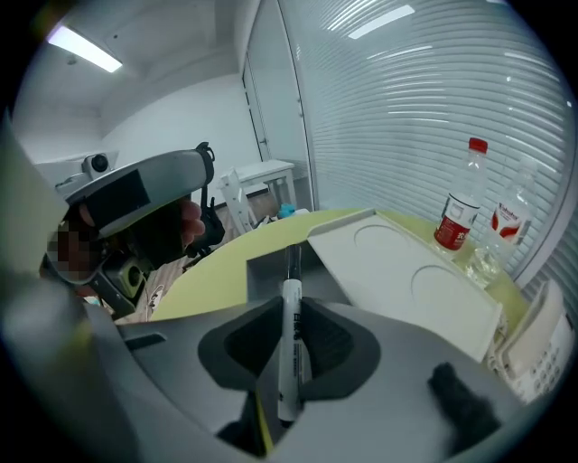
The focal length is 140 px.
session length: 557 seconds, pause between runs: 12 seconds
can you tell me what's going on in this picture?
a gripper's jaws are around a pen-like object over a yellowish-green table with a pale tray and a couple of bottles, while another handheld device is held up on the left.
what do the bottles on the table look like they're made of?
clear plastic
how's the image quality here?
it's a wide fisheye view with dark corners, and the parts closest to the camera look blurry.
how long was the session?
the session was 557 seconds long.
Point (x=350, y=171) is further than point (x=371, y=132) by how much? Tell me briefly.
Approximately 199 mm.
